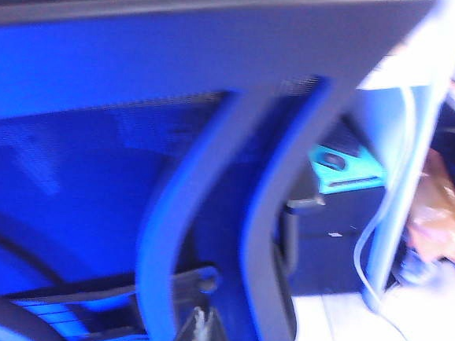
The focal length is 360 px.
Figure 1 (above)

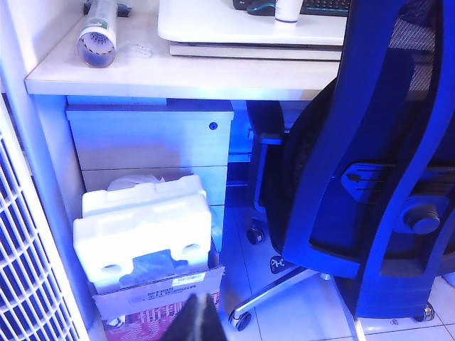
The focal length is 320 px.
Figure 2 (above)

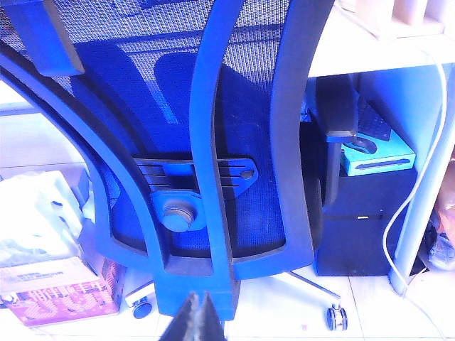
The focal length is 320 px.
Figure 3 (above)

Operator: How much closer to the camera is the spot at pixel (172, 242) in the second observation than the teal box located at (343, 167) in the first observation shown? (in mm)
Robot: 225 mm
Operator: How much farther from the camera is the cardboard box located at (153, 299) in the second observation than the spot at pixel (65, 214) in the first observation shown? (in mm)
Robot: 452 mm
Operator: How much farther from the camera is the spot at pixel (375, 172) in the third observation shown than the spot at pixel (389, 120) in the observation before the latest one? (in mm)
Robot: 367 mm
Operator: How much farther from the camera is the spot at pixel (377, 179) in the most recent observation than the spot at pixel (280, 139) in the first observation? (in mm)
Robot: 592 mm
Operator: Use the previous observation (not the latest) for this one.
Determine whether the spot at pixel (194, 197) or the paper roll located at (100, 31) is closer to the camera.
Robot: The paper roll located at (100, 31)
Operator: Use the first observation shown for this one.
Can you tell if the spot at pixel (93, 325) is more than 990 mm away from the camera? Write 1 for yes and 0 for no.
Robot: 0
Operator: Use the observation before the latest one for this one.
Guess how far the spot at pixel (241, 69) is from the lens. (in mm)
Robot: 676 mm
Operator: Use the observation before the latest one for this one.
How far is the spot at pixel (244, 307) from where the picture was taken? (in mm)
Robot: 1079 mm
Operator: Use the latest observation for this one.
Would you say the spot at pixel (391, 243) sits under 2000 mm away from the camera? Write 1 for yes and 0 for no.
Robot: 1
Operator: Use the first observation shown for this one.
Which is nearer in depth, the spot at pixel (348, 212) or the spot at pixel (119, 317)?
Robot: The spot at pixel (119, 317)
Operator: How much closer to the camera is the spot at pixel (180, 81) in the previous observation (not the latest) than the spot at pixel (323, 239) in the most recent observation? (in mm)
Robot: 421 mm
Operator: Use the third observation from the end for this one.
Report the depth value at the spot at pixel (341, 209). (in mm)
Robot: 939 mm
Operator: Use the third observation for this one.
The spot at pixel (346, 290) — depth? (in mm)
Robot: 1107 mm
